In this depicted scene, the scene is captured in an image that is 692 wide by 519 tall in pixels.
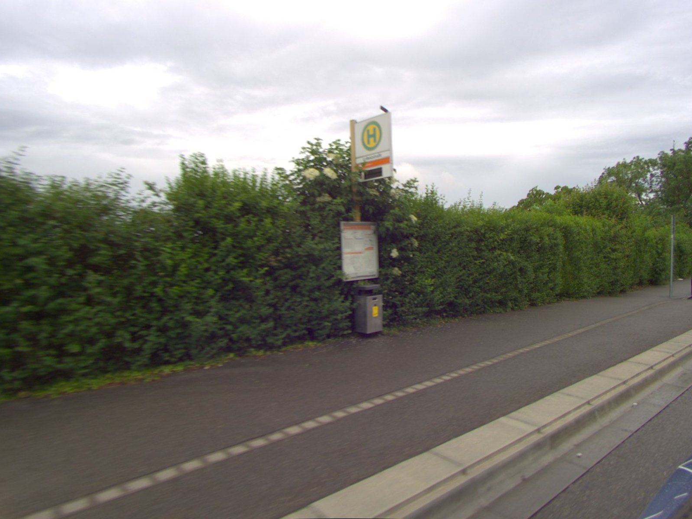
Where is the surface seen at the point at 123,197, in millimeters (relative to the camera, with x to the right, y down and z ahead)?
(-2503, -672, 4823)

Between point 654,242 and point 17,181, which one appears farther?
point 654,242

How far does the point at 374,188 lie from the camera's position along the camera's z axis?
667 centimetres

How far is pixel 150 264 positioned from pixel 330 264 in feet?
7.77

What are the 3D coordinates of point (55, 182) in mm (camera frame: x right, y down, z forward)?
(-2912, -746, 4314)

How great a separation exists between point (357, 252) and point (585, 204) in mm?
13128

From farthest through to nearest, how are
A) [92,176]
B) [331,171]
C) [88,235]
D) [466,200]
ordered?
[466,200], [331,171], [92,176], [88,235]

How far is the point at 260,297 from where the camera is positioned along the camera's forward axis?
562 centimetres

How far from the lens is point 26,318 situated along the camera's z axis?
13.6 ft

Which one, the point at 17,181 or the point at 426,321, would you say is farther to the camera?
the point at 426,321

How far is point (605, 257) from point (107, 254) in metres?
14.3

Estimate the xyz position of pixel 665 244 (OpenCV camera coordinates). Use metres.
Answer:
(15.46, -0.69, 20.71)

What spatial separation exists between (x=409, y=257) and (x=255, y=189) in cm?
315

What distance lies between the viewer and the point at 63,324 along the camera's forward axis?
4179 mm

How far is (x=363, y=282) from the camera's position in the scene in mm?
6820

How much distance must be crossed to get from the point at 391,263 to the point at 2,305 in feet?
17.1

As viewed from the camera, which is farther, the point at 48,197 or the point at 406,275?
the point at 406,275

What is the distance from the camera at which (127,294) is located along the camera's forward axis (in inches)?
194

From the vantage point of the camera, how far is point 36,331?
13.7 feet

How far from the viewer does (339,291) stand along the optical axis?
22.2ft

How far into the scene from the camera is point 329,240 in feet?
20.6

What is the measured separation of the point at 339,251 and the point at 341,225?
0.41 m

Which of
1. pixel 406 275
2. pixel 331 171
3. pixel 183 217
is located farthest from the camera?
pixel 406 275
